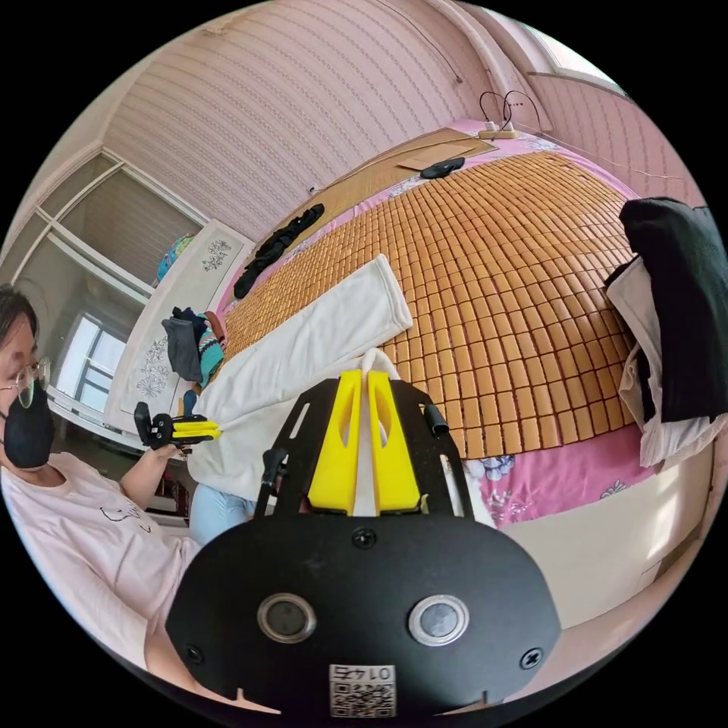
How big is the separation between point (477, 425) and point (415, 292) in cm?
24.8

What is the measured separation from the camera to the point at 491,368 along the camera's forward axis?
242 millimetres

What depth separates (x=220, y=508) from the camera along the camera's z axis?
442 millimetres

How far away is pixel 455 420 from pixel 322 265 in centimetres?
58.0

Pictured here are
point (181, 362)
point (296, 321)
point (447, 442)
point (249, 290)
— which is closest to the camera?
point (447, 442)

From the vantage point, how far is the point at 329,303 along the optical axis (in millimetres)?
479

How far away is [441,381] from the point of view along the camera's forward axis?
0.896ft

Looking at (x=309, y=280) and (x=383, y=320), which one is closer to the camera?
(x=383, y=320)

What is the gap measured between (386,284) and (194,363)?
893 millimetres

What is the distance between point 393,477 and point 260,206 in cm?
201.7

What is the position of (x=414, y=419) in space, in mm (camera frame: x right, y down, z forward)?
(20, 20, 85)

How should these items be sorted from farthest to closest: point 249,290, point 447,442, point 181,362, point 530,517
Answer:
point 249,290, point 181,362, point 530,517, point 447,442

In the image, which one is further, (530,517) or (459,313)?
(459,313)

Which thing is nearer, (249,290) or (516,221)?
(516,221)

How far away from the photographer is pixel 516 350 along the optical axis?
22.8 centimetres

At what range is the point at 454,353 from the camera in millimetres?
277

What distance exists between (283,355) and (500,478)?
0.503 metres

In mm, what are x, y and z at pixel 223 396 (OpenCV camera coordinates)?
(-461, 79, 593)

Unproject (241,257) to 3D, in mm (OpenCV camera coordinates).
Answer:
(-1039, -947, 1441)

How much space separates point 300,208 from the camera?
4.016 feet

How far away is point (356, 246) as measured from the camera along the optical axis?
0.535m

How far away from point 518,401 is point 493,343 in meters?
0.083

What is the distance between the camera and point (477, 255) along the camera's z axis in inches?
12.17
